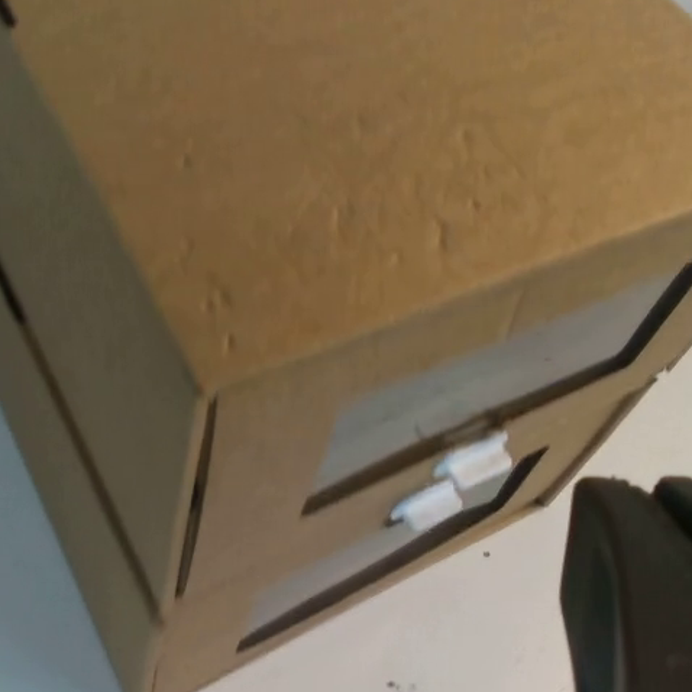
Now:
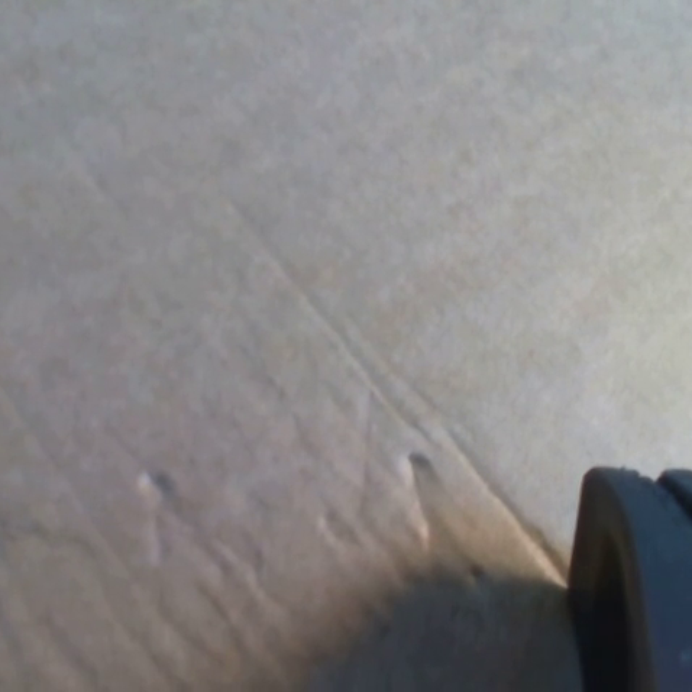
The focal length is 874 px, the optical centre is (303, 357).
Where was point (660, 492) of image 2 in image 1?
on the gripper
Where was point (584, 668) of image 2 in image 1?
on the gripper
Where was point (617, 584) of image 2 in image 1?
on the gripper
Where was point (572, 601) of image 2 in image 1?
on the gripper
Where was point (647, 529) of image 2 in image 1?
on the gripper
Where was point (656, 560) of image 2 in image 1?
on the gripper
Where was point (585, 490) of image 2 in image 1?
on the gripper
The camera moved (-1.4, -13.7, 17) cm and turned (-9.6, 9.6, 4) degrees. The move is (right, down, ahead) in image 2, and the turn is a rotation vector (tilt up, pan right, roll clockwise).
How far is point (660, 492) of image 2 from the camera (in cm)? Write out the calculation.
Same point in image 1: it moves with the camera, so can't triangulate
Depth by eye: about 11.1 cm
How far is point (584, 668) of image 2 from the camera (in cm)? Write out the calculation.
Same point in image 1: it moves with the camera, so can't triangulate
Depth by eye: about 11.2 cm
